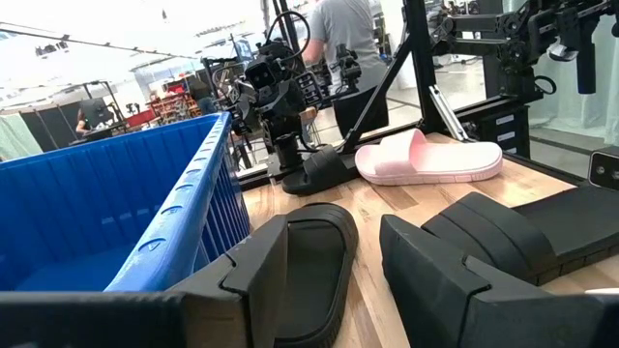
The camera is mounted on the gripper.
How much more forward travel do the fingers need to be level with the pink slide?

about 40.4 centimeters

State the lateral offset of the pink slide with respect to the gripper tips.

right 14.8 centimeters

